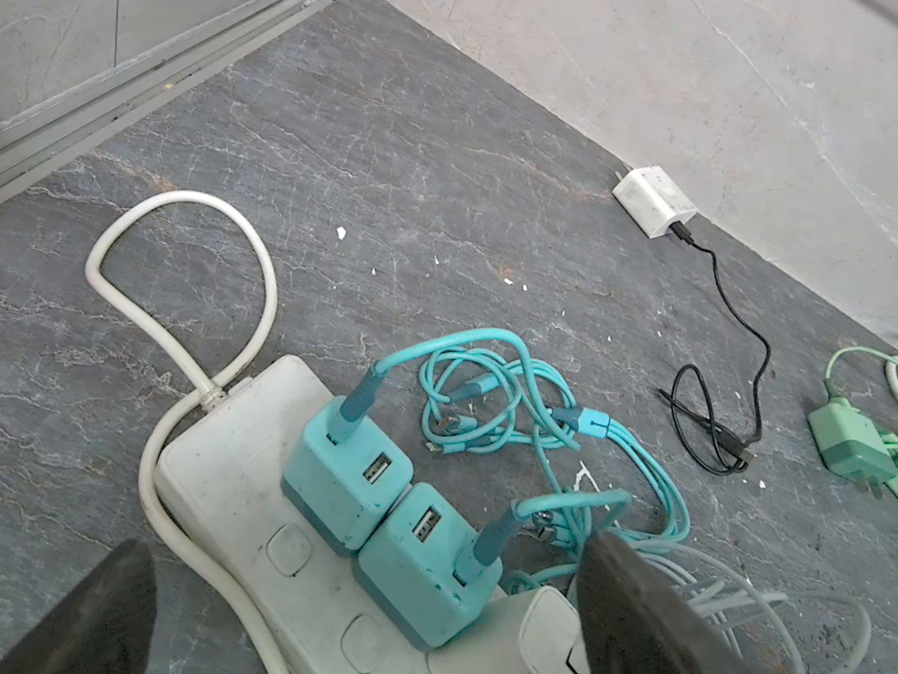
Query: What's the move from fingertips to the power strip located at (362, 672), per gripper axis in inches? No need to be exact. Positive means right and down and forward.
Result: 0, 5, 2
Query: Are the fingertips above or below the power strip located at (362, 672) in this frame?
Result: above
